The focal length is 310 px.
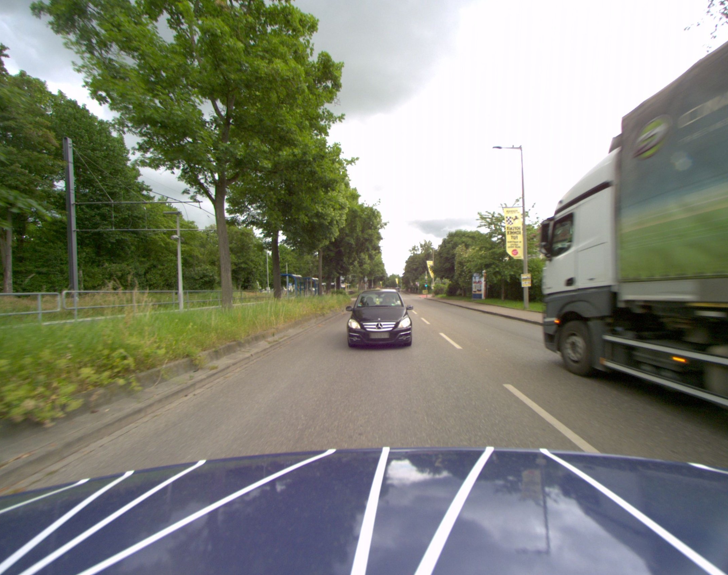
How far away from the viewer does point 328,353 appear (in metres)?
8.42

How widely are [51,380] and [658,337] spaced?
707 centimetres

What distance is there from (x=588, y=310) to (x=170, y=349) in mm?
7411

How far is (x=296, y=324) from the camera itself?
1257cm

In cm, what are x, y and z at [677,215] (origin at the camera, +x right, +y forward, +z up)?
(361, 326, 83)

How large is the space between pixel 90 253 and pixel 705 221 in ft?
104

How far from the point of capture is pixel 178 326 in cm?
684

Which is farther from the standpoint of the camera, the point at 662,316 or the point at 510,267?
the point at 510,267

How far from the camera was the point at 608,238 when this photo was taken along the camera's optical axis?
4602 millimetres

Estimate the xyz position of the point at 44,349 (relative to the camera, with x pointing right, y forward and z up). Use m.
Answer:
(-3.71, 3.88, -0.73)

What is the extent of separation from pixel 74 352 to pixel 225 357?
2.96 metres

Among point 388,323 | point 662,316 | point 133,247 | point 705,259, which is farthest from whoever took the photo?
point 133,247

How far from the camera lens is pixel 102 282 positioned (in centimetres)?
2460

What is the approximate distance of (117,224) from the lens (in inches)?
984

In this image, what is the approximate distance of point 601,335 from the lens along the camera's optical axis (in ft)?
15.1

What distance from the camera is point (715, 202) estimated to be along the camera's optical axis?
2735 millimetres

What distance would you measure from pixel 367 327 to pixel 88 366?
518 cm

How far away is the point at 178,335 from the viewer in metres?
6.69

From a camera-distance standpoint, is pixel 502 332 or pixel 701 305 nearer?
pixel 701 305

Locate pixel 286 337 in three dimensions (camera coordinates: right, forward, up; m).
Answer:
(-2.55, 10.58, -1.71)

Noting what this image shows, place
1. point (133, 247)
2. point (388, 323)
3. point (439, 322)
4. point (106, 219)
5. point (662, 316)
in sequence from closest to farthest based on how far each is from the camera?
point (662, 316), point (388, 323), point (439, 322), point (106, 219), point (133, 247)

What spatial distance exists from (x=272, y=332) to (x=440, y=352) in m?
5.35

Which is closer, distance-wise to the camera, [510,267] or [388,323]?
[388,323]
